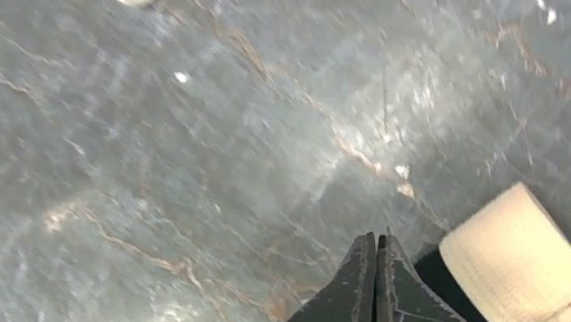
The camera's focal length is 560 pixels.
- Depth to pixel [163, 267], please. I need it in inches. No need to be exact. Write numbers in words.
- Ten inches.
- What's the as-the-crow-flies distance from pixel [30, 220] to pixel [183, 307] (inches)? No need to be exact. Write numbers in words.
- Four inches.
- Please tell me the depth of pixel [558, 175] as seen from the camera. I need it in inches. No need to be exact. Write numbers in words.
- Seven inches.
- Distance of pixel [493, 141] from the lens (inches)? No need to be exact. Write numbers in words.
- Seven inches.
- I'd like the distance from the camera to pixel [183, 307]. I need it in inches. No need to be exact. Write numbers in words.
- Ten inches.
